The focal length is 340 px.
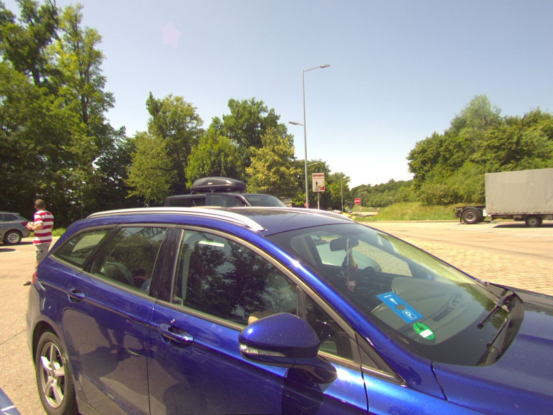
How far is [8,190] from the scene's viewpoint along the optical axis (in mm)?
23065

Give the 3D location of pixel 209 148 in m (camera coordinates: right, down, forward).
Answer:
(-6.79, -5.81, 34.47)

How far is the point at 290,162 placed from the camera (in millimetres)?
24773

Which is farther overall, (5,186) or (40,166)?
(40,166)

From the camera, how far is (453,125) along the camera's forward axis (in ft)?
166

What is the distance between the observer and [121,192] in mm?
37897

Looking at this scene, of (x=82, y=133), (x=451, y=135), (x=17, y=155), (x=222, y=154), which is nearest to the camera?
(x=17, y=155)

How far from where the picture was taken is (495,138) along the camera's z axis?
3872cm

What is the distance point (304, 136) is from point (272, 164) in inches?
149

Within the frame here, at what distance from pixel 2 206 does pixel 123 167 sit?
13.8 metres

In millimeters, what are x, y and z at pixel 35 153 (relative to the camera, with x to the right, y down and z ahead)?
(-17221, -3742, 23534)

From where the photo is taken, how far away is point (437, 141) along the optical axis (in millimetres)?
48830

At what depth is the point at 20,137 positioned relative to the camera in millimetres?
23569

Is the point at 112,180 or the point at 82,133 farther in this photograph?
the point at 112,180

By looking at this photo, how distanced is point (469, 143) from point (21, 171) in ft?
168

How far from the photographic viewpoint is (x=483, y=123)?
44521 millimetres

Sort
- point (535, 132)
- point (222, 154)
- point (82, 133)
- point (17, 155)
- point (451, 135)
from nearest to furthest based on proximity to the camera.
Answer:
1. point (17, 155)
2. point (82, 133)
3. point (222, 154)
4. point (535, 132)
5. point (451, 135)

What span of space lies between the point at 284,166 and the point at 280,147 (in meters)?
1.38

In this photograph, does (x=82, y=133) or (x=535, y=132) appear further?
(x=535, y=132)

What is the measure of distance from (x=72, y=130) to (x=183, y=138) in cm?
2081

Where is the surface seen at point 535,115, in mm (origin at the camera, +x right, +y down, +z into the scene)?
(29702, -10277, 41779)

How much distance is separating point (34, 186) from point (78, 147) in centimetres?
402

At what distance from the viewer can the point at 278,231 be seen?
8.32 feet
